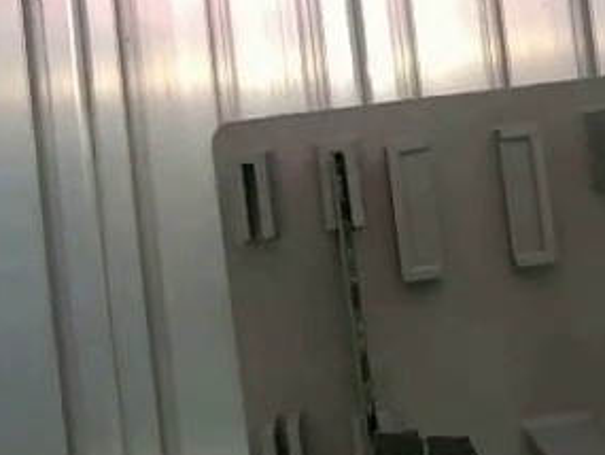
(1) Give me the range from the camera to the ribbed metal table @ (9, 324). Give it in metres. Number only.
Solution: 0.373
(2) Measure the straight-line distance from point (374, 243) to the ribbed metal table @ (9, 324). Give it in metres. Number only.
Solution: 0.159
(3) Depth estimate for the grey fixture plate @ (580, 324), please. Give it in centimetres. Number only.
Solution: 35.5
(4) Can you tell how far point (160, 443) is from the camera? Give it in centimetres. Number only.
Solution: 37.4
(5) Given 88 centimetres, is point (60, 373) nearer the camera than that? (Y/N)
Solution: Y.
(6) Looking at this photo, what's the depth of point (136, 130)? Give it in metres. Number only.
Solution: 0.370
